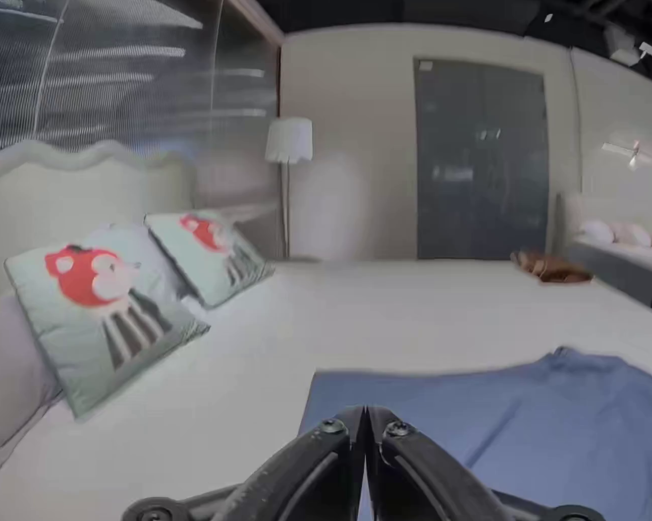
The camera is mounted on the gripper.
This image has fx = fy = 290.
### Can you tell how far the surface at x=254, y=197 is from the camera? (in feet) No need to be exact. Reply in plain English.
In camera coordinates, the surface at x=254, y=197 has a depth of 8 ft.

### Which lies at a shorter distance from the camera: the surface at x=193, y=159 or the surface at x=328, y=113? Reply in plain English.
When the surface at x=193, y=159 and the surface at x=328, y=113 are compared by distance to the camera, the closer is the surface at x=193, y=159.

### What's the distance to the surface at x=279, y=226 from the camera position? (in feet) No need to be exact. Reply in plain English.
Looking through the camera, the surface at x=279, y=226 is about 9 ft away.

